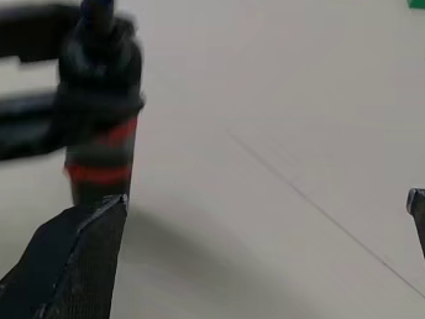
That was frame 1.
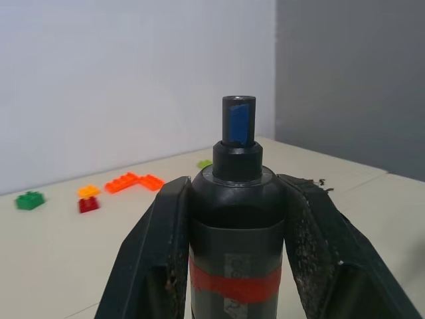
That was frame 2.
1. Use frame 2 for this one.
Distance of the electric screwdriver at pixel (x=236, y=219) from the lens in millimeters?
79
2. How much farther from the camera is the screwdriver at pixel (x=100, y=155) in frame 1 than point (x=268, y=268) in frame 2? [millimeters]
122
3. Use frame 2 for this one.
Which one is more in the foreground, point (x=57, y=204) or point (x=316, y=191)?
point (x=316, y=191)
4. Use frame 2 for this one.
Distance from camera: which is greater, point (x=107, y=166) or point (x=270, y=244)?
point (x=107, y=166)
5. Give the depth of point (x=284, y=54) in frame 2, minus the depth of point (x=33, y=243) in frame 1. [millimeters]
710
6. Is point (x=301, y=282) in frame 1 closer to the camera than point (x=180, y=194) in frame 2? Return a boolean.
False
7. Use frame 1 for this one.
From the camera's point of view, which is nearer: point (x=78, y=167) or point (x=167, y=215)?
point (x=78, y=167)
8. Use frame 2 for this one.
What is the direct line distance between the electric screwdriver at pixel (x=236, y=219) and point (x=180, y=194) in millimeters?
19
